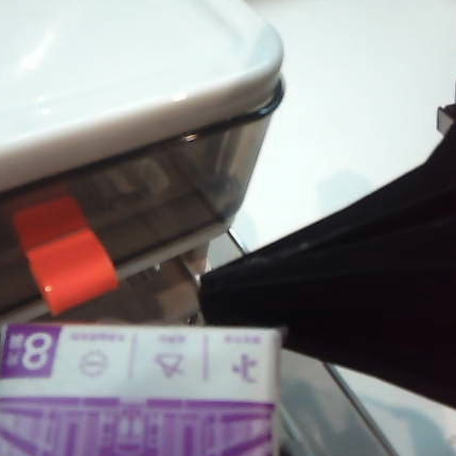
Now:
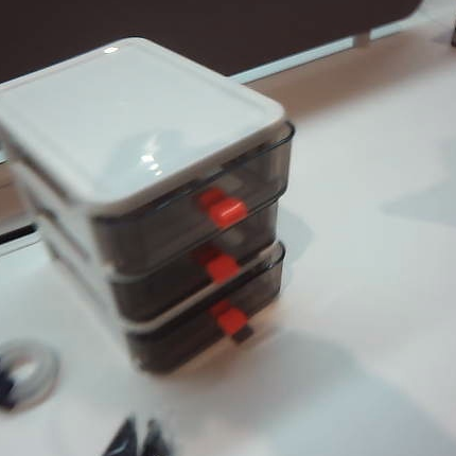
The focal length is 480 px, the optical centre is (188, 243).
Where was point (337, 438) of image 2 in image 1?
out of view
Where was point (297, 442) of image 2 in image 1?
out of view
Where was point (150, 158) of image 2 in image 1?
out of view
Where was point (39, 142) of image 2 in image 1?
out of view
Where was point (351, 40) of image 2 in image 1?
out of view
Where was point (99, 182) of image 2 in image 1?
out of view
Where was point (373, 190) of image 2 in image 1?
hidden
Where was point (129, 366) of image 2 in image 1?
out of view
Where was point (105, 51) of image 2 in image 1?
out of view
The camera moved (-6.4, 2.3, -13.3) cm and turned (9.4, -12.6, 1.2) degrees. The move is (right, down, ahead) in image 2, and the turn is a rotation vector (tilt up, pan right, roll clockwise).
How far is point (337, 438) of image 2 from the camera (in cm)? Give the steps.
In image 1: out of view, so can't triangulate
Estimated depth ≈ 30.0 cm
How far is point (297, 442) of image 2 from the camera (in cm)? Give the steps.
In image 1: out of view, so can't triangulate
Estimated depth ≈ 30.0 cm
